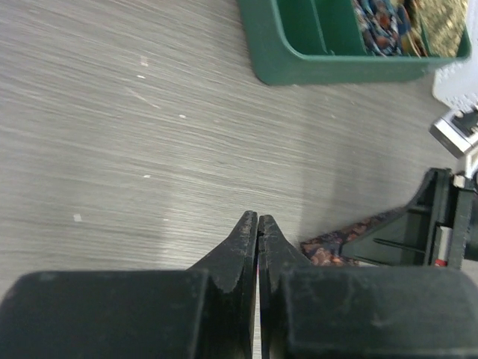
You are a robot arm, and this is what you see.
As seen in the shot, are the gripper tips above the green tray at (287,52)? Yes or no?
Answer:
No
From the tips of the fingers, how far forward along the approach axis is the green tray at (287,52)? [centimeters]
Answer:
Approx. 21.0 cm
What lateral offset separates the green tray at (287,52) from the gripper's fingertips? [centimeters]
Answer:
Right 2.7 cm
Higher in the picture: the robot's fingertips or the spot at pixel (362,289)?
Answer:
The robot's fingertips
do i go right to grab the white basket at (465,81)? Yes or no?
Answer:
Yes
